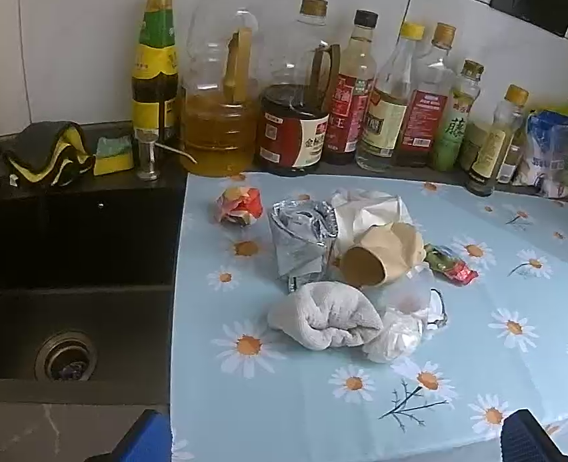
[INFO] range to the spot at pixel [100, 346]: 22.9 inches
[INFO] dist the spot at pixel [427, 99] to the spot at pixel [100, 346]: 25.2 inches
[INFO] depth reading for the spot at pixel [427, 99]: 23.9 inches
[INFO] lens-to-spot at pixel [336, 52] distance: 20.3 inches
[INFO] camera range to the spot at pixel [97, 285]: 25.6 inches
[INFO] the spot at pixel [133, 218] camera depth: 23.1 inches
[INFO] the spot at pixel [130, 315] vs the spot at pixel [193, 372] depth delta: 11.0 inches
